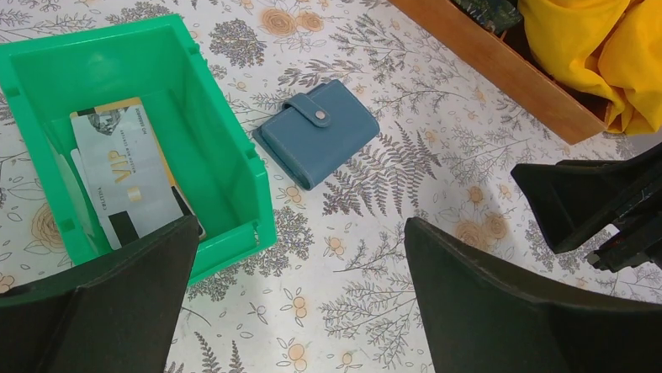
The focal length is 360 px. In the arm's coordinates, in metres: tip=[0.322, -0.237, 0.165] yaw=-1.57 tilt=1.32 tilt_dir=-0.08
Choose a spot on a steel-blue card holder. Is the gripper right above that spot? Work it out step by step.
Steel-blue card holder: at (324, 127)
Going straight down, the gripper lands at: (240, 282)
Error right in the image ≈ 0.062 m
Error up in the image ≈ 0.139 m
Image right, in the arm's axes = (cos(yaw), sin(yaw)) = (cos(-1.57), sin(-1.57)) = (0.001, -1.000)
Image up, in the arm's axes = (-sin(yaw), cos(yaw)) = (1.000, 0.001)
Move = error right × image right + error up × image up = 0.062 × (0.001, -1.000) + 0.139 × (1.000, 0.001) = (0.139, -0.062) m
Target = tip + move = (0.322, -0.237) + (0.139, -0.062) = (0.461, -0.299) m
Distance to move = √(0.139² + (-0.062)²) = 0.152 m
Lined up (within 0.02 m)? 0.152 ≥ 0.02, so no
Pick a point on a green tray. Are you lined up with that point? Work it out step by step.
Green tray: at (66, 73)
Going straight down, the gripper lands at: (240, 282)
Error right in the image ≈ -0.142 m
Error up in the image ≈ 0.126 m
Image right, in the arm's axes = (cos(yaw), sin(yaw)) = (cos(-1.57), sin(-1.57)) = (0.001, -1.000)
Image up, in the arm's axes = (-sin(yaw), cos(yaw)) = (1.000, 0.001)
Move = error right × image right + error up × image up = -0.142 × (0.001, -1.000) + 0.126 × (1.000, 0.001) = (0.126, 0.142) m
Target = tip + move = (0.322, -0.237) + (0.126, 0.142) = (0.448, -0.095) m
Distance to move = √(0.126² + 0.142²) = 0.190 m
Lined up (within 0.02 m)? 0.190 ≥ 0.02, so no
